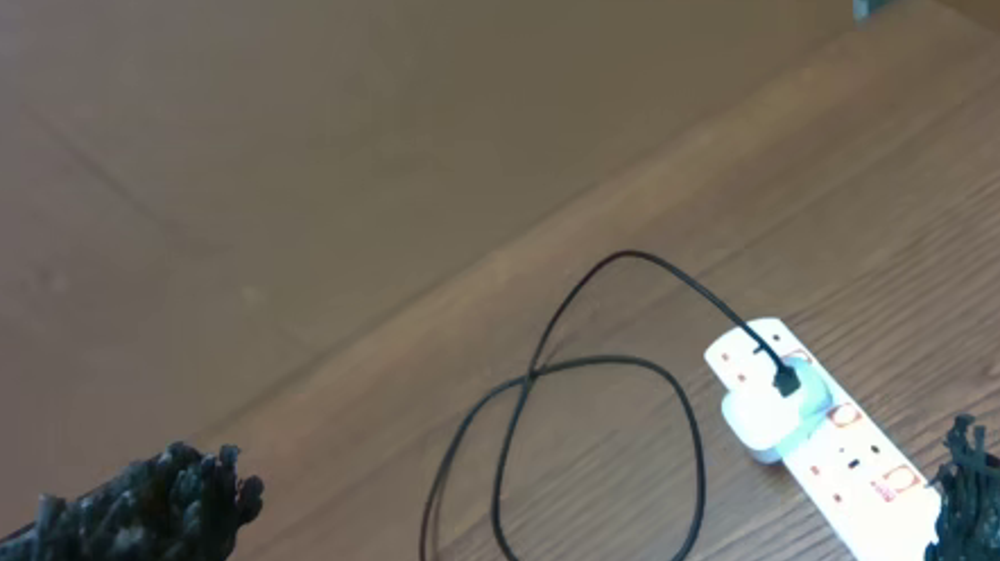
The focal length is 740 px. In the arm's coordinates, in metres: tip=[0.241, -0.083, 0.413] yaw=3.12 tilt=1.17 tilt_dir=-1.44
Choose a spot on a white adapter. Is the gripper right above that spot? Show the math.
White adapter: at (808, 428)
Spot straight below the gripper: below the image
Gap right in the image ≈ 0.005 m
Gap up in the image ≈ 0.182 m
Image right, in the arm's axes = (cos(yaw), sin(yaw)) = (cos(3.12), sin(3.12)) = (-1.000, 0.022)
Image up, in the arm's axes = (-sin(yaw), cos(yaw)) = (-0.022, -1.000)
Move = gap right · image right + gap up · image up = 0.005 · (-1.000, 0.022) + 0.182 · (-0.022, -1.000) = (-0.009, -0.182) m
Goal = tip + move = (0.241, -0.083) + (-0.009, -0.182) = (0.232, -0.265) m
Length of the move = √((-0.009)² + (-0.182)²) = 0.182 m
Lined up (within 0.02 m)? 0.182 ≥ 0.02, so no
